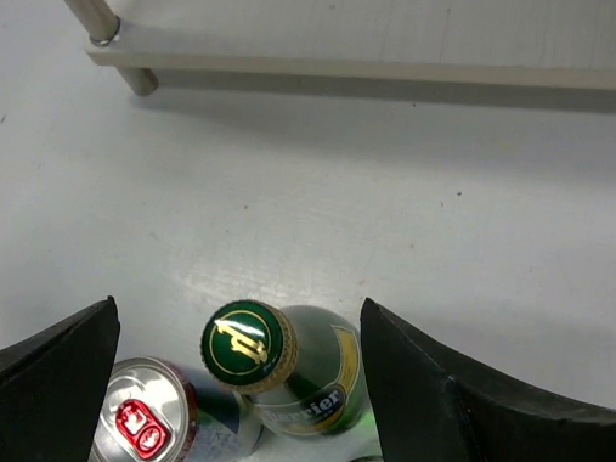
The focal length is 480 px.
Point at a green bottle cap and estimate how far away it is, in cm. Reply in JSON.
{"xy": [248, 339], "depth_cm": 13.6}
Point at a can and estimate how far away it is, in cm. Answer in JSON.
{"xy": [169, 422], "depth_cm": 19.2}
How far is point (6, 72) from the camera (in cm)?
48.1
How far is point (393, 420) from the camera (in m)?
0.111
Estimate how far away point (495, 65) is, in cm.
27.3
